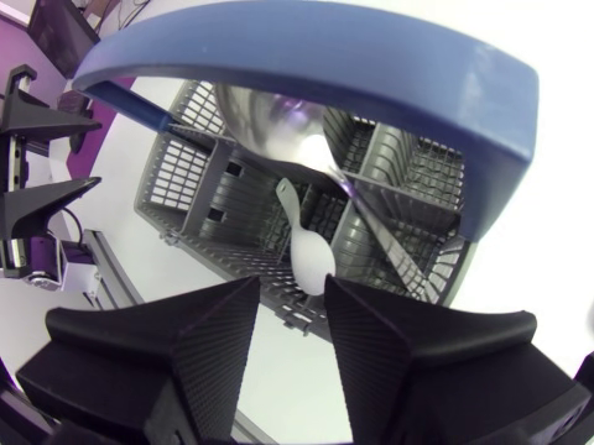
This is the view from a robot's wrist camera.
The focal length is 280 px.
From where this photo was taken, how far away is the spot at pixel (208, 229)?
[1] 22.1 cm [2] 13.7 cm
1

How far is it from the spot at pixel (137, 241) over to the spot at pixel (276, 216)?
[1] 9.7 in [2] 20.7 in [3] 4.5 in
1

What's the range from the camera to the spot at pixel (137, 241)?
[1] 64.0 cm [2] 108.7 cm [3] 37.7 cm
3

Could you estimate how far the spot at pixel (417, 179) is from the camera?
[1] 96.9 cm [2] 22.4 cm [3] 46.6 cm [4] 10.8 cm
2

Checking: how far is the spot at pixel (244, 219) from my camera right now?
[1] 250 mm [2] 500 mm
1

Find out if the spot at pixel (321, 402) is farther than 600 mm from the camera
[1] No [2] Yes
1

